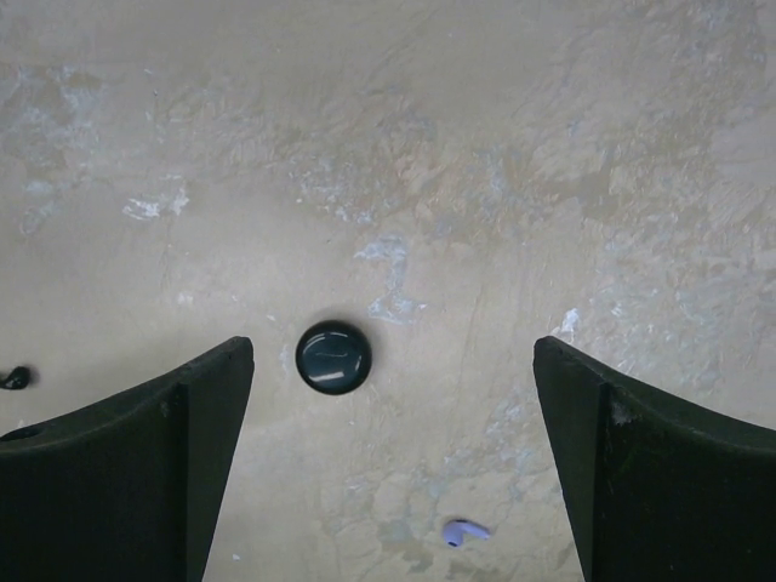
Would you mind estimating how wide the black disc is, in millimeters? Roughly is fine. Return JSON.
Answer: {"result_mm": 47}
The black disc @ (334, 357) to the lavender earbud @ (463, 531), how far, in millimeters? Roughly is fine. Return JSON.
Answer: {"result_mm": 158}
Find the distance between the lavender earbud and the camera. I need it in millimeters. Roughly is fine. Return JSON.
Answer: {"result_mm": 333}
